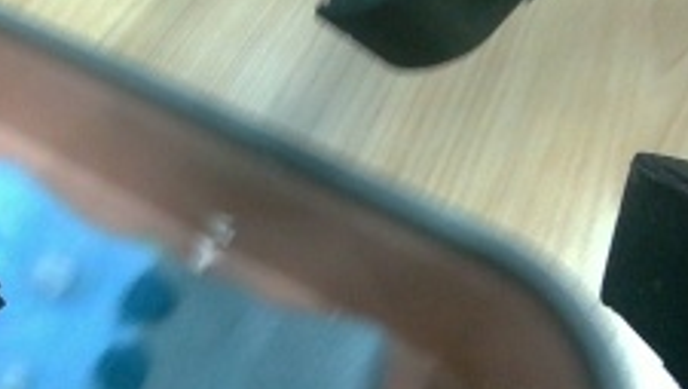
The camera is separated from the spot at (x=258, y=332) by 15.6 centimeters.
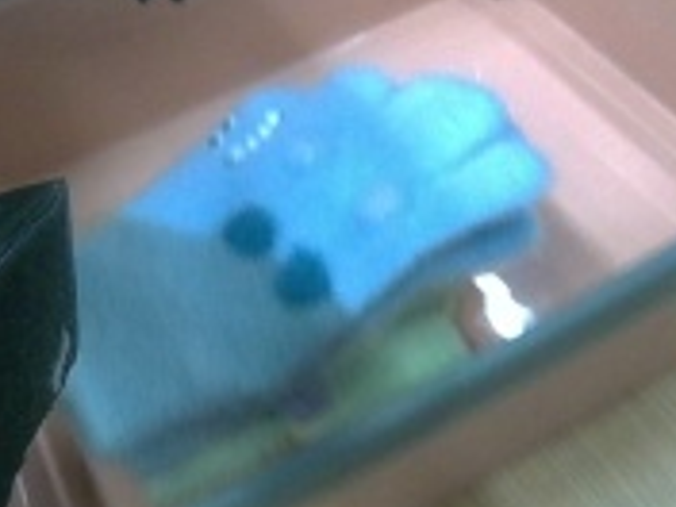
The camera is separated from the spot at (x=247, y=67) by 32.0 centimeters.
